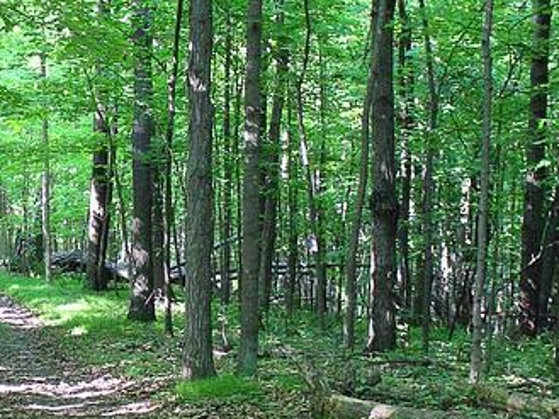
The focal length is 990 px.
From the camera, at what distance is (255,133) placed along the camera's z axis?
1420cm

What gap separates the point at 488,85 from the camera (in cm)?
1390

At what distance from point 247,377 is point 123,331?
7.22 meters

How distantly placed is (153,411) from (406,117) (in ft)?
42.6

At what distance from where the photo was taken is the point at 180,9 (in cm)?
1840

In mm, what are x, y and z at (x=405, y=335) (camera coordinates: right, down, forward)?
(2562, 2647, 21316)

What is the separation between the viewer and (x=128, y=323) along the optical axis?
21.4 metres

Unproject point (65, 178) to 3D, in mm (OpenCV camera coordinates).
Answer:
(-9133, -1351, 41776)

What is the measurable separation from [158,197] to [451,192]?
8.45 metres

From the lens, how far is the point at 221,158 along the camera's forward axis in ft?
86.6

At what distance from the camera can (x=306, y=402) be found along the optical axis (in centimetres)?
1230

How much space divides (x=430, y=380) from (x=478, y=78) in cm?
1069

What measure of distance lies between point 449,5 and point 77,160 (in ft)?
52.7

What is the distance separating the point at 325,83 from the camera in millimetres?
24770

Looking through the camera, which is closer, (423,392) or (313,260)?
(423,392)

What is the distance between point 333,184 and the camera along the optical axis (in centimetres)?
3256

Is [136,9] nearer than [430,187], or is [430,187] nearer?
[430,187]

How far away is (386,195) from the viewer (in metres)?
17.5

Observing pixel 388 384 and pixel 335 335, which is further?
pixel 335 335

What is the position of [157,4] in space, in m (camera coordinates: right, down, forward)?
(-2.76, -4.59, 22.41)

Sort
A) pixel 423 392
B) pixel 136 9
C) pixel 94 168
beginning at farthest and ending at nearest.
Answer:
1. pixel 94 168
2. pixel 136 9
3. pixel 423 392

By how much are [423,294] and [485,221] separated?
8530mm

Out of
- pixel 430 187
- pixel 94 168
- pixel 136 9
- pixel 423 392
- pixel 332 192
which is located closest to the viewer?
pixel 423 392
